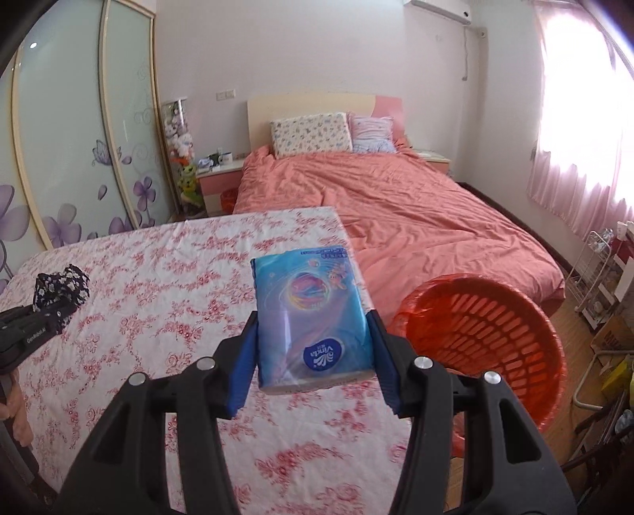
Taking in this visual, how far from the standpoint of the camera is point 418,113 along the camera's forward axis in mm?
2160

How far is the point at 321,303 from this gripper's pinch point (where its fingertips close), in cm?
2.2

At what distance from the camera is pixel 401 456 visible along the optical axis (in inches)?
5.82

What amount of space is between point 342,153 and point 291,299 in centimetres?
205.5

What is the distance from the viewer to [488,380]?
0.206 ft

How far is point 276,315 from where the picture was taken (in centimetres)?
11.1

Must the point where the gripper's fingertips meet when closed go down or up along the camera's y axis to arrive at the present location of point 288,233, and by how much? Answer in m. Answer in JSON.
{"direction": "up", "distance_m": 0.084}

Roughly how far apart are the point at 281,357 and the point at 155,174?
2.384 m

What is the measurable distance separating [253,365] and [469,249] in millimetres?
943

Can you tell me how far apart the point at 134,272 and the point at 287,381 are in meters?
0.414

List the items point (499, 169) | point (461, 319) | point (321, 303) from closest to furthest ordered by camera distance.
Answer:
point (321, 303), point (461, 319), point (499, 169)

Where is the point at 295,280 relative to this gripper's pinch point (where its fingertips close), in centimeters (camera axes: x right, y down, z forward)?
(-1.1, -2.6, -0.8)

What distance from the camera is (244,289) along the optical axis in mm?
323

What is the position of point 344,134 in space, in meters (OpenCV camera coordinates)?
(0.261, -1.106, 1.948)

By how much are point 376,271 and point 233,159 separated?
6.402ft

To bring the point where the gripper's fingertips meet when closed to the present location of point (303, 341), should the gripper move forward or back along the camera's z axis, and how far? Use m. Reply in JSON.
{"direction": "back", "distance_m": 0.025}

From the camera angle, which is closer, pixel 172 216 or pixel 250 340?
pixel 250 340

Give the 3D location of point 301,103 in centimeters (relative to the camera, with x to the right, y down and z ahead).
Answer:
(-12.5, -142.4, 189.7)

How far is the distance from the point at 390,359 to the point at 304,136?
2113 millimetres

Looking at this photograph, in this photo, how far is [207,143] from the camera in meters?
2.016

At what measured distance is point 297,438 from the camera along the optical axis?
0.556 feet

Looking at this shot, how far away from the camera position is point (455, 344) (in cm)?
40.6

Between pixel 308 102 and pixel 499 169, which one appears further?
pixel 499 169

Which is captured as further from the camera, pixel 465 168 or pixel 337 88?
pixel 465 168

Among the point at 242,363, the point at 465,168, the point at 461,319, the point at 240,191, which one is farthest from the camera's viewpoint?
the point at 465,168

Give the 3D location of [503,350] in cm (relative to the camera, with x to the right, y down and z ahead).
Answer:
(34.0, 16.6, 31.8)

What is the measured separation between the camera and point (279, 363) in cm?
10.0
